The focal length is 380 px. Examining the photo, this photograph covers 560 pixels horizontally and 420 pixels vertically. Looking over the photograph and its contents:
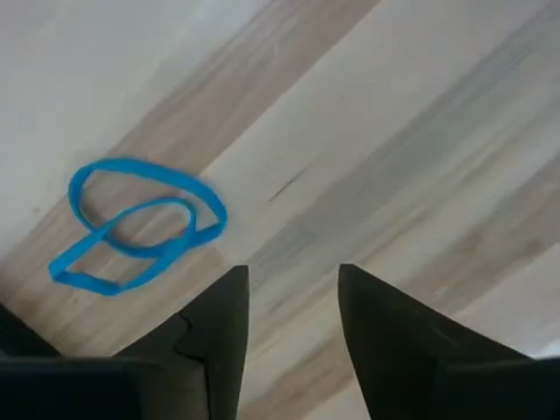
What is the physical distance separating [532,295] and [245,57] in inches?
6.66

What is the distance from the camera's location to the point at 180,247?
0.175 metres

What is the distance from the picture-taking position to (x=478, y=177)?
0.543ft

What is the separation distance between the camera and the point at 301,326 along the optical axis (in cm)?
18.6

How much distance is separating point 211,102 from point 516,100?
0.124 meters

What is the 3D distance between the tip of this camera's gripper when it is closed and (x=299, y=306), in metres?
0.078

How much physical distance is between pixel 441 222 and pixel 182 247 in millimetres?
118

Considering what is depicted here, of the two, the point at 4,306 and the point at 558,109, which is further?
the point at 4,306

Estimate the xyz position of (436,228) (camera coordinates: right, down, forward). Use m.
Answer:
(0.070, 0.008, 0.172)

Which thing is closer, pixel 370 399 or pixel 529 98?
pixel 370 399

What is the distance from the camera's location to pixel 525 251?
17.5 centimetres

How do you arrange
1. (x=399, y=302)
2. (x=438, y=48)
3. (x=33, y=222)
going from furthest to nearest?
(x=33, y=222), (x=438, y=48), (x=399, y=302)

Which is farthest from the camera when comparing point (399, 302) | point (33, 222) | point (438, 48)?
point (33, 222)

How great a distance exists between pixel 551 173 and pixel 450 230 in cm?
4.7

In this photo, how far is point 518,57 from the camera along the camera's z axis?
0.152m

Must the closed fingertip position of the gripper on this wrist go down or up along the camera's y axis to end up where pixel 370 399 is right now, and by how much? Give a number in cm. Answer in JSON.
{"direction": "down", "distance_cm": 2.2}

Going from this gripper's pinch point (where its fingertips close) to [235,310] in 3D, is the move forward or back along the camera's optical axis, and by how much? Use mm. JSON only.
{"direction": "back", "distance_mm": 32}

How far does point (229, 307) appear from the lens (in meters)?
0.076

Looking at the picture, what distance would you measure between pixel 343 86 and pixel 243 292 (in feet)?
0.340

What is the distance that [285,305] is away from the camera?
7.21 inches

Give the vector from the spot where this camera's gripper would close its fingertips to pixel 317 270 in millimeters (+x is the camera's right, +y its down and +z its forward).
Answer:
(13, 8, 68)

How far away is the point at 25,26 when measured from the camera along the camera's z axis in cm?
14.9

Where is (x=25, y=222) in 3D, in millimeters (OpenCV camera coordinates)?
(-121, 6, 173)

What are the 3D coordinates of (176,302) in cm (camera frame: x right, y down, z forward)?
(-5.1, 4.6, 18.4)

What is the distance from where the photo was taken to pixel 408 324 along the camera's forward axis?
0.070 metres

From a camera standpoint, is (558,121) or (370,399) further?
(558,121)

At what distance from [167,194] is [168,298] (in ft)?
0.172
